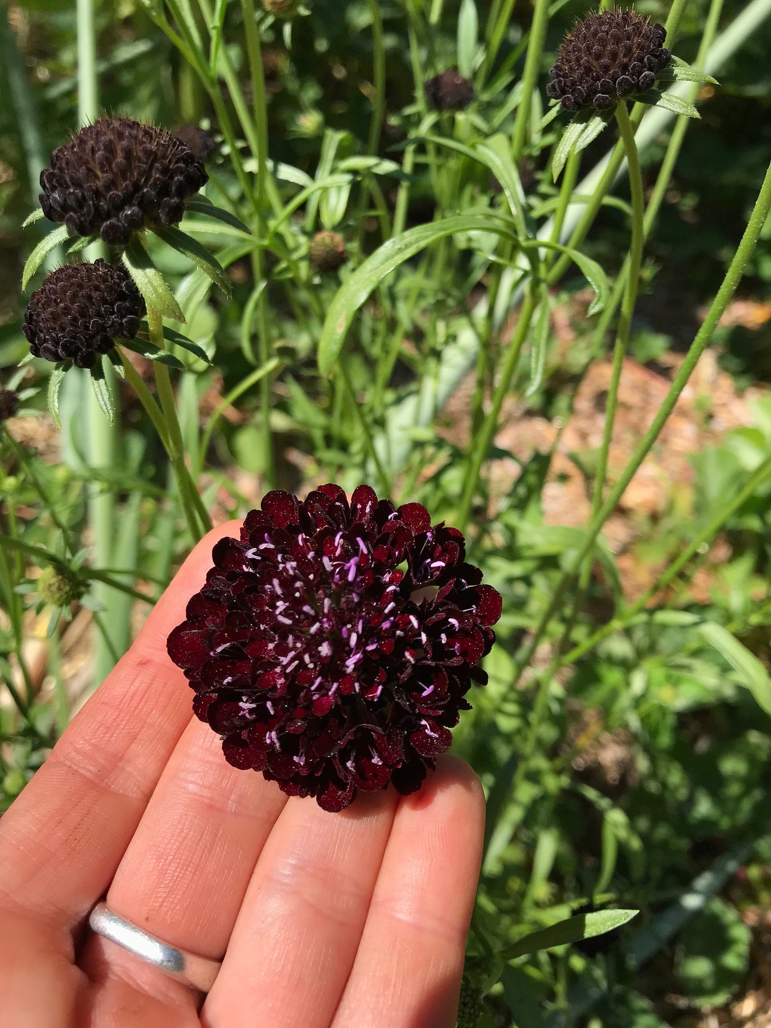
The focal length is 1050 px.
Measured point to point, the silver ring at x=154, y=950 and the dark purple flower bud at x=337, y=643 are 2.6 inches apart.
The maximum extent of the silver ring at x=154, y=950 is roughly 0.9 inches.
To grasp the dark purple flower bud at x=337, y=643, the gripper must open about 1.8 inches.
